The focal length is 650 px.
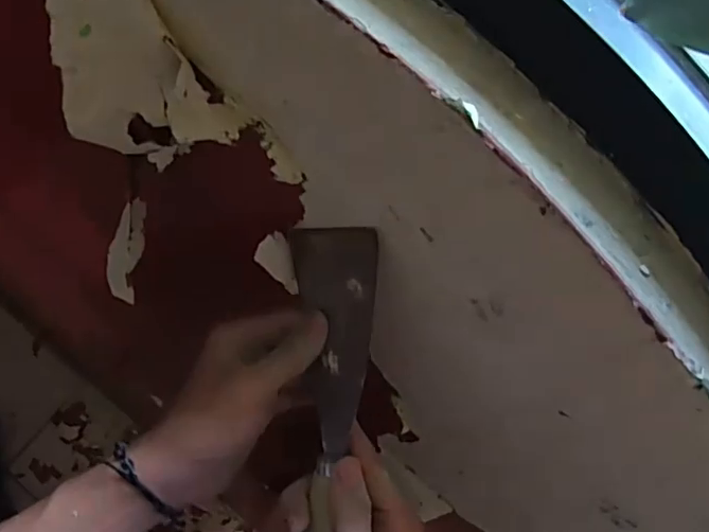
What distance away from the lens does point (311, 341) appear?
1.084ft

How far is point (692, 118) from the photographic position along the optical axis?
20.8cm

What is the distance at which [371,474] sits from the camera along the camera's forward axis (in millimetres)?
327

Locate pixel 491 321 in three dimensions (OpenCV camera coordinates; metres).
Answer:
(0.064, 0.024, 0.296)

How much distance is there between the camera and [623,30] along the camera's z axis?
209mm

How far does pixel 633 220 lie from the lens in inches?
9.25

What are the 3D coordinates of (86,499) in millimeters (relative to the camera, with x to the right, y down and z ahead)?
(-142, 126, 311)

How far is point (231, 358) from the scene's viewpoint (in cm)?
34.4

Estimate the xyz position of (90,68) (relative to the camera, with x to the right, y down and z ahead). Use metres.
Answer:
(-0.120, -0.097, 0.281)

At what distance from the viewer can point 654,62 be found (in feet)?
0.689

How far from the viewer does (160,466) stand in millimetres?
314

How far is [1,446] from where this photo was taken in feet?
4.142
